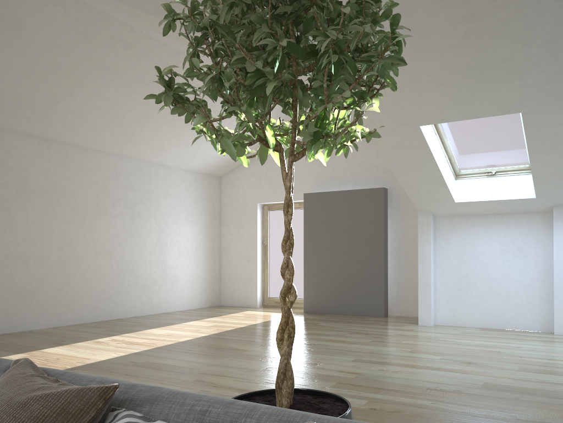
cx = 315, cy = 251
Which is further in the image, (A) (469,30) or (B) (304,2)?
(A) (469,30)

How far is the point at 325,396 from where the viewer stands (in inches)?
66.8

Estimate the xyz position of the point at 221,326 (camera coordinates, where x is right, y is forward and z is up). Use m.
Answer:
(-1.40, 7.32, -1.11)

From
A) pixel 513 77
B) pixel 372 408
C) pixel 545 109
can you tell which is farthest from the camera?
pixel 545 109

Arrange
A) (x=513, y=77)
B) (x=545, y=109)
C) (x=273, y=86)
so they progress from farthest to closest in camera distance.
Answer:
(x=545, y=109) → (x=513, y=77) → (x=273, y=86)

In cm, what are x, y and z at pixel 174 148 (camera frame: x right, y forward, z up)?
(-252, 870, 183)

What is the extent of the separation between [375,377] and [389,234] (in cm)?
481

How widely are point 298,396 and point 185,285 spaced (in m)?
8.32

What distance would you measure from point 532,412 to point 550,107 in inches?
120

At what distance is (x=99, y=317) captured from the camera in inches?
311

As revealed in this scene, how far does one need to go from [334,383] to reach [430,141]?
10.6 ft

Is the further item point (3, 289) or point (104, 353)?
point (3, 289)

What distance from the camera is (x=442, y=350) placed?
17.8 ft

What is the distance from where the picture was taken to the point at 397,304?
28.3ft

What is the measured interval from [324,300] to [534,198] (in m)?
4.05

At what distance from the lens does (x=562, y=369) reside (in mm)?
4447

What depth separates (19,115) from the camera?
6466 millimetres

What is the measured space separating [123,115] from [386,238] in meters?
4.65

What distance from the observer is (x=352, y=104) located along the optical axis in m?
1.52

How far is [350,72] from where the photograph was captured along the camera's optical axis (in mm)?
1327

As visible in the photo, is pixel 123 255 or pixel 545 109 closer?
pixel 545 109

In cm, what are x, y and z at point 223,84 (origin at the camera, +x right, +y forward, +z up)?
(-25, 134, 46)

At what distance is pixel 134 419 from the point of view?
111 centimetres
